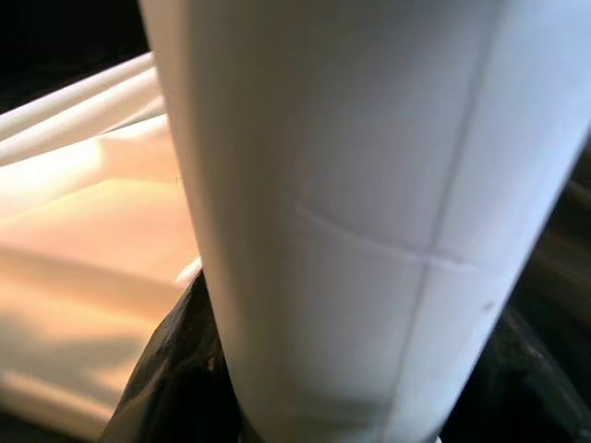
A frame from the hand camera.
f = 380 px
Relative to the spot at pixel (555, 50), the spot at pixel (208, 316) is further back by 0.022 m.
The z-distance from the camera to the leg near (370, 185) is 0.044 m.
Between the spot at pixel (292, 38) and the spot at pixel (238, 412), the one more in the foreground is the spot at pixel (292, 38).
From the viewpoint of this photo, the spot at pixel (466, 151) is 0.043 m away.
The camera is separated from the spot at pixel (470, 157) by 0.044 m.
